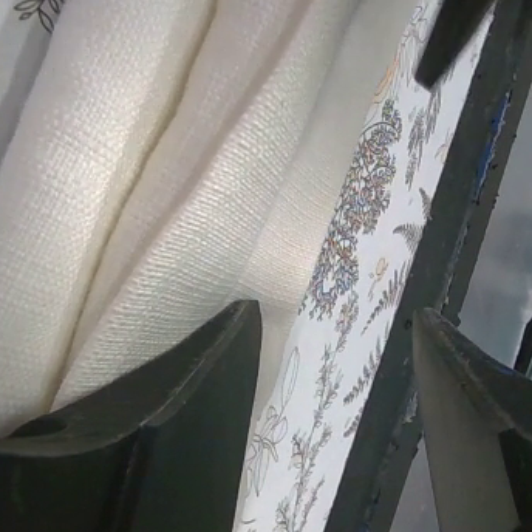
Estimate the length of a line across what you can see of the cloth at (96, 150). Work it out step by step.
Actual span ≈ 1.9 cm
Edge pixels: (20, 120), (140, 168)
Span in pixels = √((140 − 20)² + (168 − 120)²) = 129 px
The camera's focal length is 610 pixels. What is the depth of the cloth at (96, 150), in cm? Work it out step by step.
Distance from the camera = focal length × actual span / span in pixels = 610 × 1.9 / 129 = 9.0 cm
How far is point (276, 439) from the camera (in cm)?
19.8
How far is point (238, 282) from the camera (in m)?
0.139
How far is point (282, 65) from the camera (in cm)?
12.3
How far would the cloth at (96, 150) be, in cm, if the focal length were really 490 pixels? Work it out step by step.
Distance from the camera = focal length × actual span / span in pixels = 490 × 1.9 / 129 = 7.2 cm
